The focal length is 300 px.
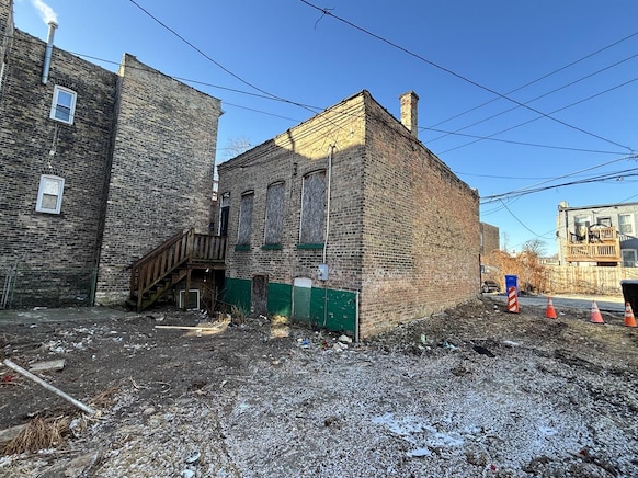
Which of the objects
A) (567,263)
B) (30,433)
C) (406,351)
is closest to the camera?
(30,433)

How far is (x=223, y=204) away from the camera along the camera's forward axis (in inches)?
484

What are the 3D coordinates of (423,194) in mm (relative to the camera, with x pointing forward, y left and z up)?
(9453, -3233, 1386)

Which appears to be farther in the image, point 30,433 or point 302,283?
point 302,283

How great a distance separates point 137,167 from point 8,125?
366 cm

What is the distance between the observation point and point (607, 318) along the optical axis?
960cm

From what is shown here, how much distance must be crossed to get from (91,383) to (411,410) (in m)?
4.44

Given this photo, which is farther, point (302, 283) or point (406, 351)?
point (302, 283)

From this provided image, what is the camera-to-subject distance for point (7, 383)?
13.4 feet

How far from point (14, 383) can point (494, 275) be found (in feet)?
76.7

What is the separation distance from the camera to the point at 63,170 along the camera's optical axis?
10.3m

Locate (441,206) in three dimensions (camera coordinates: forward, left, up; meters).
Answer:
(10.51, -4.19, 1.12)

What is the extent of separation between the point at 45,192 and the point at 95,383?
8.98m

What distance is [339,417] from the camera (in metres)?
3.62

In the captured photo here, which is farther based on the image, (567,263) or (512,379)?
(567,263)

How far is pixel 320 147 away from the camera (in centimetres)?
837

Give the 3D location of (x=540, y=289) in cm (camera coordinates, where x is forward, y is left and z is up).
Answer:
(1922, -1381, -315)

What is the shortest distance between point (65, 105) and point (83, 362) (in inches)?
392

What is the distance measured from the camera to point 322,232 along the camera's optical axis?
7963 mm

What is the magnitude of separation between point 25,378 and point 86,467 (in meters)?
2.80

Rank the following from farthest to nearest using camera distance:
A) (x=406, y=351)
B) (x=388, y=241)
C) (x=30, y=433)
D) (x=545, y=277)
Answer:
(x=545, y=277) > (x=388, y=241) > (x=406, y=351) > (x=30, y=433)

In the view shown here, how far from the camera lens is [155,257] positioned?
10295 mm

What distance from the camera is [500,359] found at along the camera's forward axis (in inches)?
232
